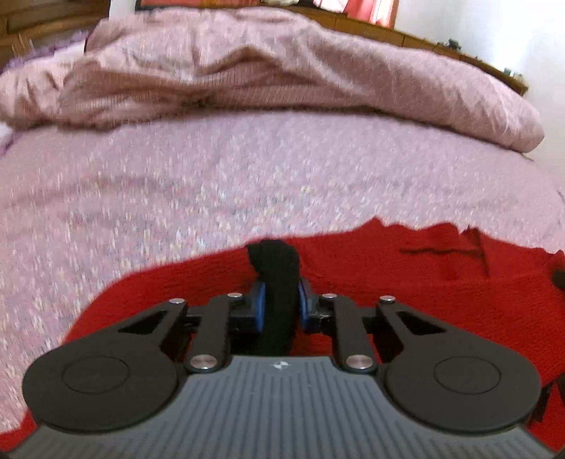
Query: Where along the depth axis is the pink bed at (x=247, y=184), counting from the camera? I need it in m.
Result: 0.290
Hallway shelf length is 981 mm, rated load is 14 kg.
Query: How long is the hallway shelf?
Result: 981 mm
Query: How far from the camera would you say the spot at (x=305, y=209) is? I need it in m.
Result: 0.268
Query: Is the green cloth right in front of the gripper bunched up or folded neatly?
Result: It's red, not green, and loosely bunched.
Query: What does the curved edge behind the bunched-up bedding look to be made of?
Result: It looks like wood.
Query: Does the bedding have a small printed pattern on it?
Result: Yes, it has a small repeating print all over.
